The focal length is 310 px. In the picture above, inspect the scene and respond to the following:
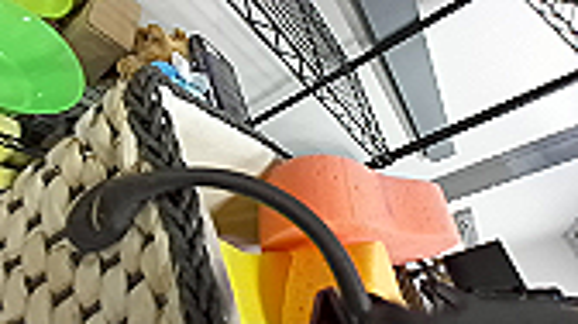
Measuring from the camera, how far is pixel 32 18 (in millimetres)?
492

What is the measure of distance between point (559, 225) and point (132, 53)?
4.31 meters

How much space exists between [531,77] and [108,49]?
4.465 ft

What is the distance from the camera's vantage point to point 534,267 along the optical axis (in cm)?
347.7

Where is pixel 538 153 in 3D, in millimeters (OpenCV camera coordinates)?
(1446, -99, 1747)

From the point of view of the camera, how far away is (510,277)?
1.74 m

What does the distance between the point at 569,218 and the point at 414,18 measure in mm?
3599

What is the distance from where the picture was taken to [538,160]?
181.8cm

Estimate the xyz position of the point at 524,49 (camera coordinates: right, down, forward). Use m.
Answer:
(0.788, -0.397, 1.006)

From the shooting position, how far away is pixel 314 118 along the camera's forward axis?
116.9 cm

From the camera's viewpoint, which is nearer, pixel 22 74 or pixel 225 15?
pixel 22 74

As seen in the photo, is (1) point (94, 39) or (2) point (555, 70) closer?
(1) point (94, 39)

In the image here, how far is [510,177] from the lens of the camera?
6.516ft

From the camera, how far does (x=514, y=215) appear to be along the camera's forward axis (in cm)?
272.9

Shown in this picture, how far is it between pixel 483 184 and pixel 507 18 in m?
1.41

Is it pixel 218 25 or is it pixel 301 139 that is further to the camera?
pixel 301 139

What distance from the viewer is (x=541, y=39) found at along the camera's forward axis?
3.205ft
